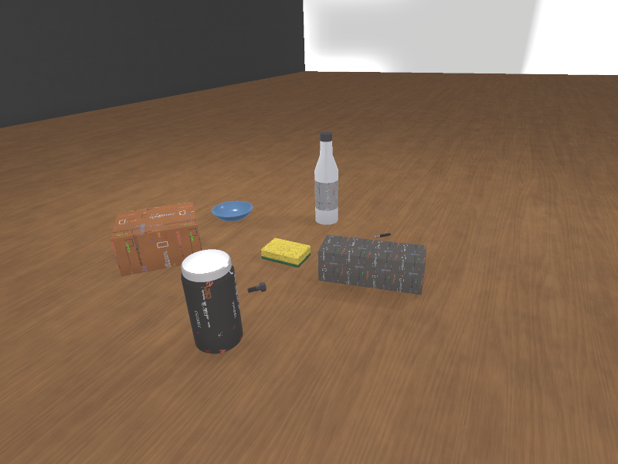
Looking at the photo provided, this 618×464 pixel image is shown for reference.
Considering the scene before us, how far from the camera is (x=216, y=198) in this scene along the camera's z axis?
1188mm

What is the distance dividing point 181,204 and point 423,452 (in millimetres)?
719

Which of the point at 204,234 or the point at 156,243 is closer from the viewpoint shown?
the point at 156,243

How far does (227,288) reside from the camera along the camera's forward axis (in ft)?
1.83

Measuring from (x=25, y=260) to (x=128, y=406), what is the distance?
569mm

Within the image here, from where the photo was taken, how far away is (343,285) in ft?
2.48

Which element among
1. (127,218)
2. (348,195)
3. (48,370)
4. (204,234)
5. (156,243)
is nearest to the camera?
(48,370)

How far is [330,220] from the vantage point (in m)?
1.00

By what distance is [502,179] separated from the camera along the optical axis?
127.3 cm

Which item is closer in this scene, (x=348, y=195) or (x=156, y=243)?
(x=156, y=243)

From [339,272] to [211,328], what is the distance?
0.28m

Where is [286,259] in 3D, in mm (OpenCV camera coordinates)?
(-49, 59, 823)

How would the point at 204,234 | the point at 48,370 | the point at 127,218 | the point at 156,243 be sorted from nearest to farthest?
the point at 48,370, the point at 156,243, the point at 127,218, the point at 204,234

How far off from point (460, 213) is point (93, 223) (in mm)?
1000

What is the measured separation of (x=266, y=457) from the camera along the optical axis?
0.45 m

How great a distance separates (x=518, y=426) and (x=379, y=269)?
326 millimetres

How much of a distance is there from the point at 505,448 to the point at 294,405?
26.1 centimetres

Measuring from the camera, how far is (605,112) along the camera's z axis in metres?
2.22

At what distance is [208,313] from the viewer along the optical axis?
558 mm

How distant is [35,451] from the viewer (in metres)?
0.47

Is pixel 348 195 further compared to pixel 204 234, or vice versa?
pixel 348 195

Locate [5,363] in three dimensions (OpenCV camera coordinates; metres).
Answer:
(-0.473, 0.204, 0.596)

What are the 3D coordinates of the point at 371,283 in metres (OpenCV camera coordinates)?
(0.122, 0.100, 0.741)
